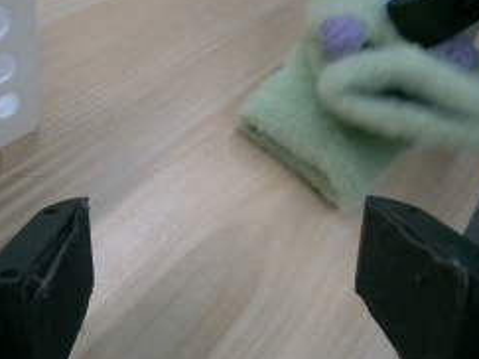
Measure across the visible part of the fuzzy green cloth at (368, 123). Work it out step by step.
Real span ≈ 5.9 cm
Endpoints: (322, 195), (419, 46)
Apparent span = √((419 - 322)² + (195 - 46)²) = 178 px
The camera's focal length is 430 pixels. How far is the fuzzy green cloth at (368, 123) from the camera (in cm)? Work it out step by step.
Distance = focal length · real span / apparent span = 430 · 5.9 / 178 = 14.3 cm
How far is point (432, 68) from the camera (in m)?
0.133
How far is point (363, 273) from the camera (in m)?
0.094
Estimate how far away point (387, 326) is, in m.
0.085
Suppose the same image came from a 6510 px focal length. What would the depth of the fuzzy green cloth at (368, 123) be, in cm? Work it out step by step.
Distance = focal length · real span / apparent span = 6510 · 5.9 / 178 = 215.8 cm
